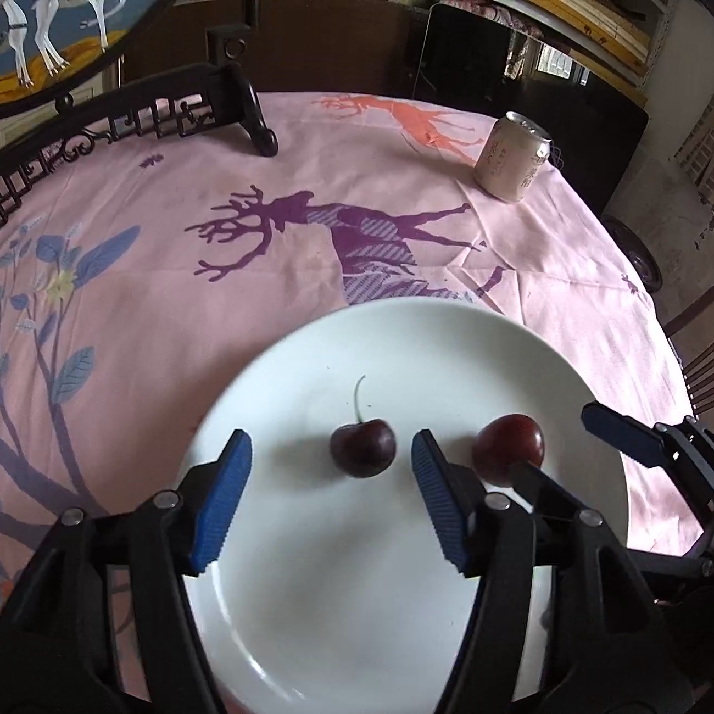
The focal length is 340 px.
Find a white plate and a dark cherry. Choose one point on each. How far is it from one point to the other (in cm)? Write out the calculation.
White plate: pixel (331, 603), depth: about 12.8 cm
Dark cherry: pixel (362, 450), depth: about 14.0 cm
Offset across the image: about 8.0 cm
Depth offset = 14.0 - 12.8 = 1.2 cm
Total distance = sqrt(offset across the image^2 + depth offset^2) = sqrt(8.0^2 + 1.2^2) = 8.1 cm
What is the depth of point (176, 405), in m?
0.166
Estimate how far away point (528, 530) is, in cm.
6.1
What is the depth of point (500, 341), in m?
0.182
